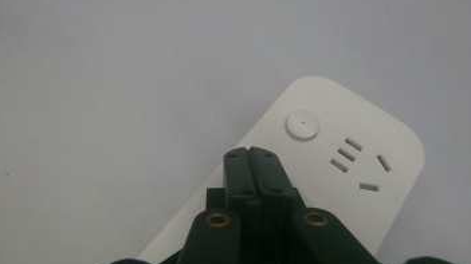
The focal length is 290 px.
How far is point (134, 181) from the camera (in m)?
0.151
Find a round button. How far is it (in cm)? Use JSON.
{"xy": [302, 125], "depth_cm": 12.7}
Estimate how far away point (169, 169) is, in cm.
15.4
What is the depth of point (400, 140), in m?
0.126
